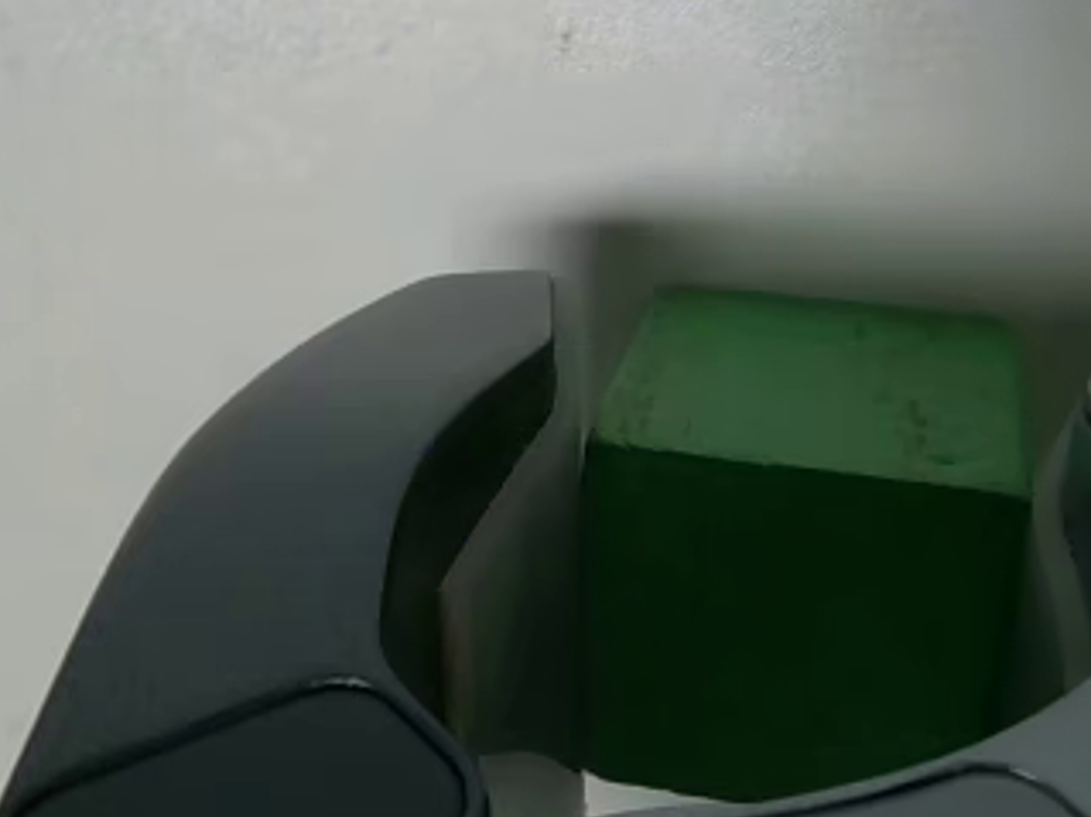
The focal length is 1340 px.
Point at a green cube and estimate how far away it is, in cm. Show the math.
Pixel: (805, 480)
Edge pixels: (582, 533), (1018, 569)
Span in pixels = sqrt((1018 - 582)^2 + (569 - 533)^2) = 437 px
Physical span: about 3.7 cm
Distance = focal length * physical span / span in pixels = 1340 * 3.7 / 437 = 11.3 cm
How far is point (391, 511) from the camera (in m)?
0.088
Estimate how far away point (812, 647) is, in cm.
11.6
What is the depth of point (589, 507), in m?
0.117
